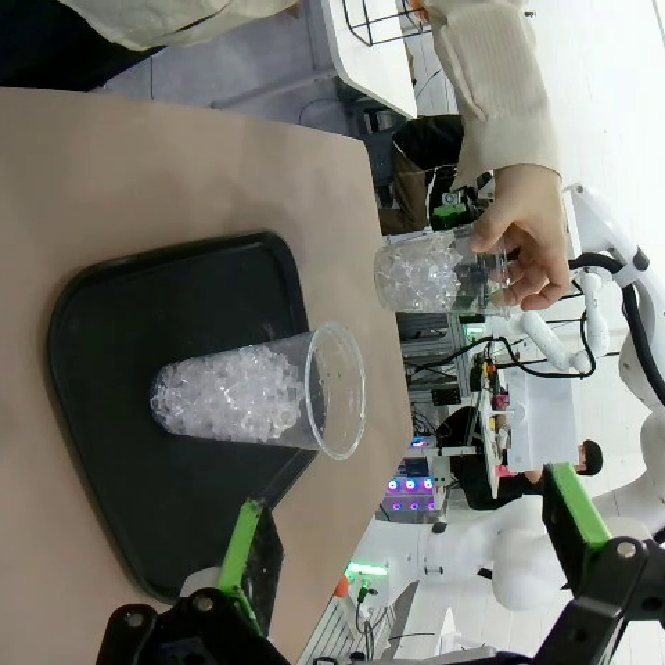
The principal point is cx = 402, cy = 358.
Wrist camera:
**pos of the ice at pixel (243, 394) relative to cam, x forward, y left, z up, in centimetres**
[30.9, 10.4, -2.2]

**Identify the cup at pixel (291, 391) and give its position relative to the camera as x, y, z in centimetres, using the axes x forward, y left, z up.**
[29.4, 6.8, -1.9]

